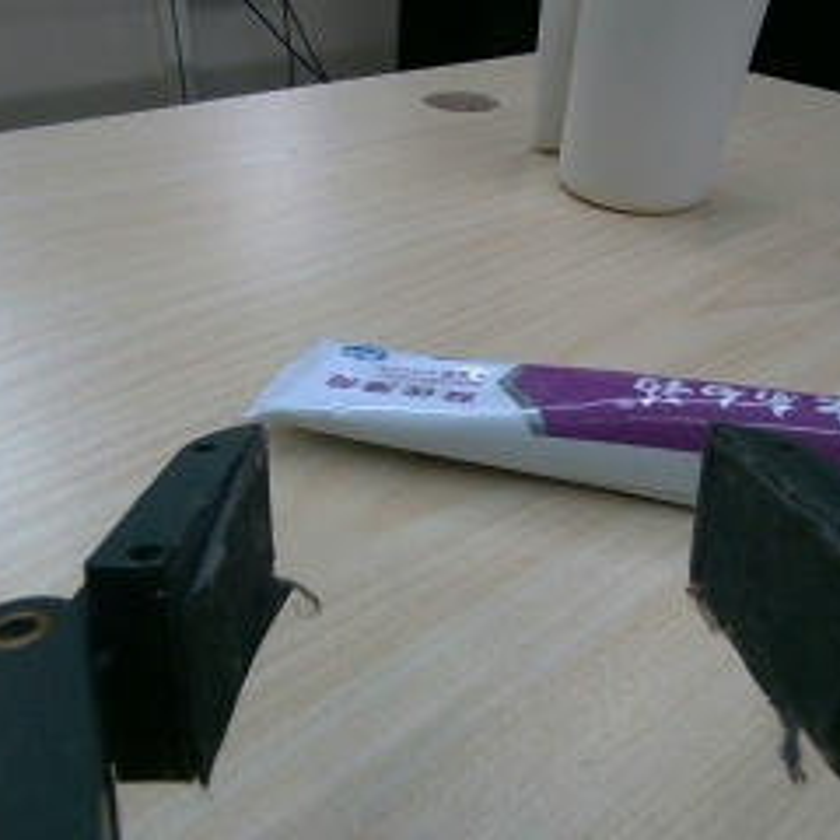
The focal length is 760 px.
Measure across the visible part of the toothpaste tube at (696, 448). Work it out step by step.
Physical size ≈ 2.8 cm
Edges: (689, 501), (707, 383)
Size in pixels = √((707 − 689)² + (501 − 383)²) = 119 px
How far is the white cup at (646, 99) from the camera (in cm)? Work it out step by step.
Physical size ≈ 6.7 cm
Edges: (568, 89), (731, 111)
Size in pixels = √((731 − 568)² + (111 − 89)²) = 164 px
Depth = focal length × physical size ÷ size in pixels = 760 × 6.7 ÷ 164 = 31.0 cm
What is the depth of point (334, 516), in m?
0.179
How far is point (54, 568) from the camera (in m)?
0.162
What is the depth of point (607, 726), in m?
0.139
